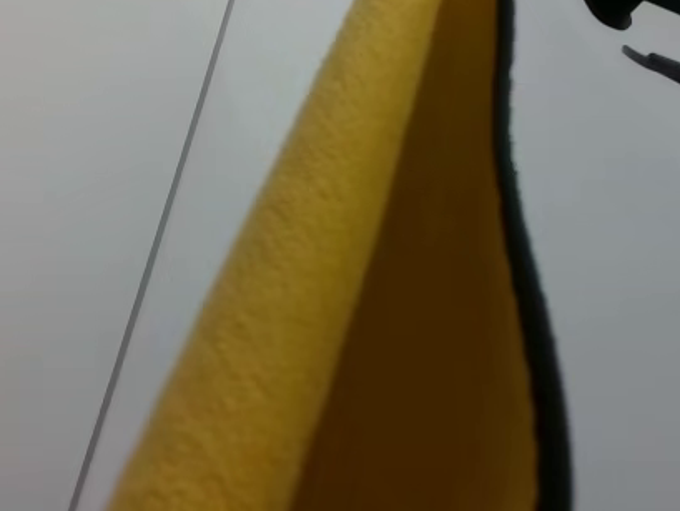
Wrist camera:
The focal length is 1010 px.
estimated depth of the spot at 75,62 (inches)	22.9
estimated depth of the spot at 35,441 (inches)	22.1
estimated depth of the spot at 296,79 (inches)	30.8
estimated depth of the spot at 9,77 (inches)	21.3
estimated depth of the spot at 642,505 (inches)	32.4
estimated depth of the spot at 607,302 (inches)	35.7
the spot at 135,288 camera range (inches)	24.8
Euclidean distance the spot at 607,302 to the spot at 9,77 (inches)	22.4
